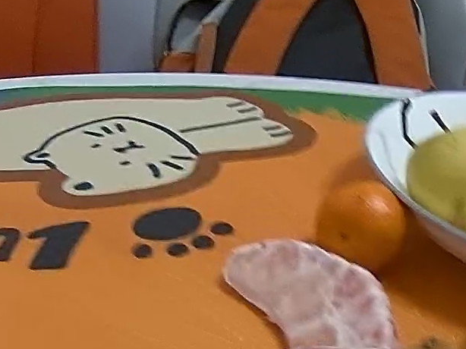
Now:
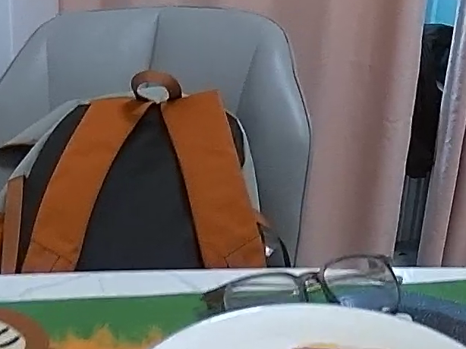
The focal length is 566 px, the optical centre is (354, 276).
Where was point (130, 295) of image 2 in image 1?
[350, 94]
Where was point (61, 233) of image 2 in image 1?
[254, 69]
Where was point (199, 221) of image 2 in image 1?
[381, 73]
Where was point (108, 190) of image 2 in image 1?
[298, 40]
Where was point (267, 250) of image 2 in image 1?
hidden
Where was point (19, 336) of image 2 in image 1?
[255, 107]
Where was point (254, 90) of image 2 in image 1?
out of view
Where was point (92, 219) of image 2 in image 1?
[283, 62]
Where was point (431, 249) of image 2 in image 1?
out of view
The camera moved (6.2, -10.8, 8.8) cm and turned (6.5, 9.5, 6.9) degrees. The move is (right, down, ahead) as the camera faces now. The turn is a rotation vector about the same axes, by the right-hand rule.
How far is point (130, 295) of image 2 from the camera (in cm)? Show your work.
In image 1: (350, 94)
Lens distortion: too large to triangulate
Estimated depth ≈ 37.6 cm
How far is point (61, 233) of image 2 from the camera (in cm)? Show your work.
In image 1: (254, 69)
Lens distortion: too large to triangulate
Estimated depth ≈ 55.0 cm
